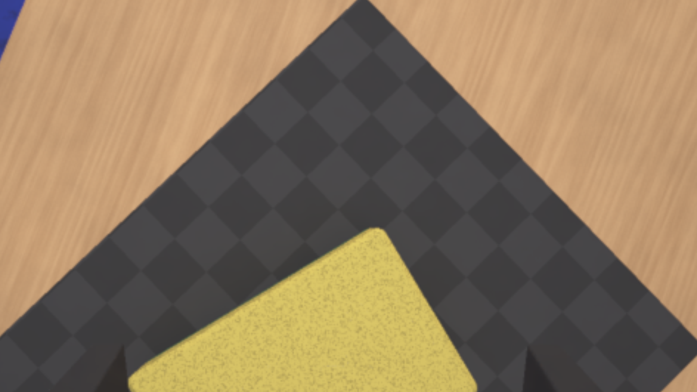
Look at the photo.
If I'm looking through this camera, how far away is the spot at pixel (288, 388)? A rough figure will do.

approximately 9 inches

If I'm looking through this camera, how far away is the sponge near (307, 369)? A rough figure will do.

approximately 9 inches

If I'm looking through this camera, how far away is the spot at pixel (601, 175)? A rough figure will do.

approximately 10 inches

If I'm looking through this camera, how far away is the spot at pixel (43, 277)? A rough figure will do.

approximately 10 inches

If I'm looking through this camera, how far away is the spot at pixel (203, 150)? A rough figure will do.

approximately 10 inches

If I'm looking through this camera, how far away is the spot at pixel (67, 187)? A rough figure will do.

approximately 10 inches

